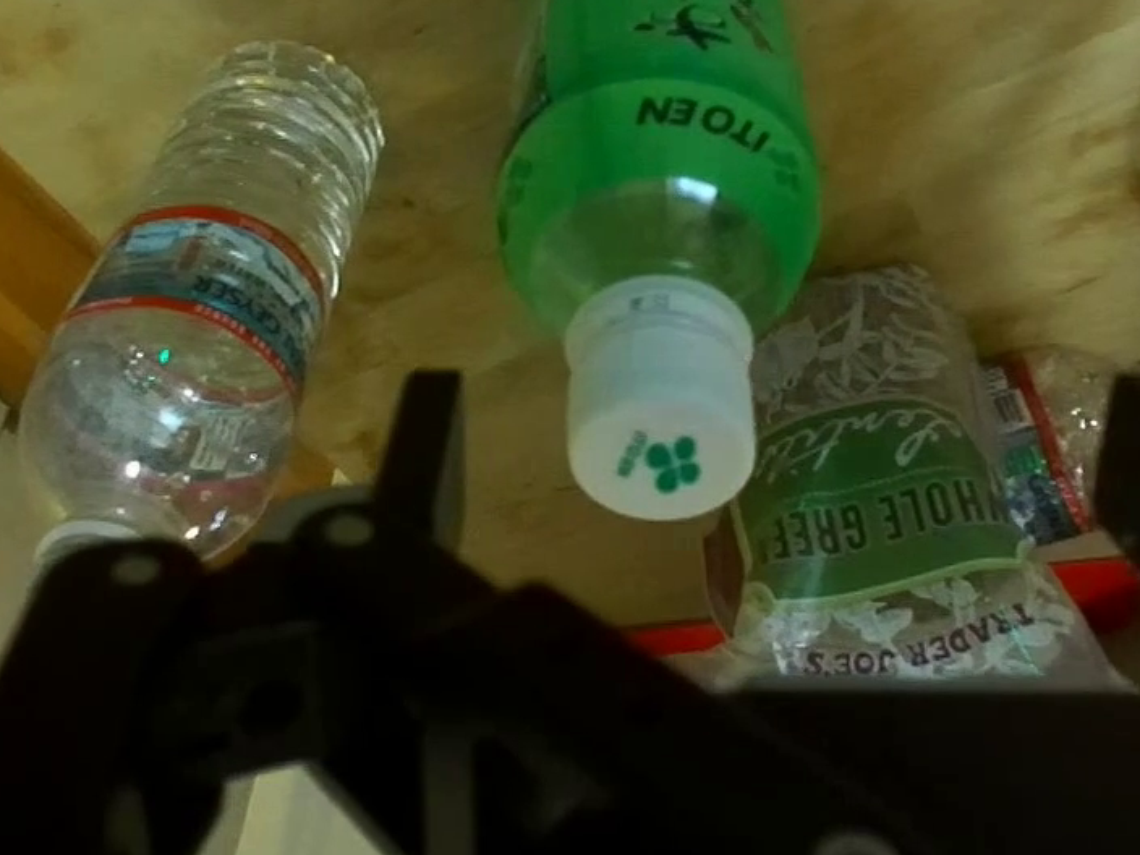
Input: How wide must the gripper open to fit around the white cap seen at (x=663, y=332)?
Output: 2.8 cm
Input: Which one is closer up, the bottle seen at (x=159, y=405) or the white cap seen at (x=663, y=332)?
Output: the white cap
